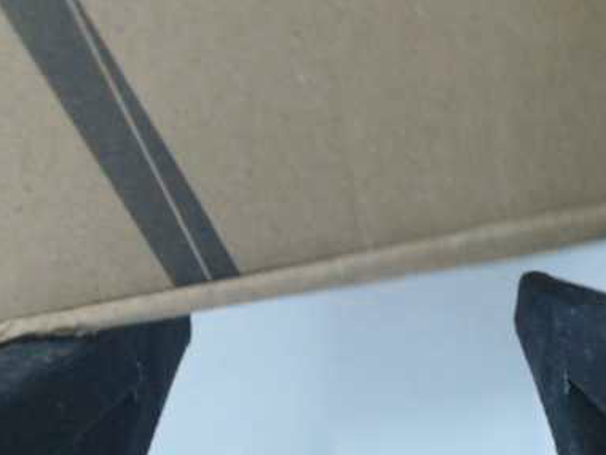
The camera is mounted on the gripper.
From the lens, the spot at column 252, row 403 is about 29 cm away.
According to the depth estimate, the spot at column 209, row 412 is 29 cm from the camera.
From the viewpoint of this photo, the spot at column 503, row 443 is 30 cm away.
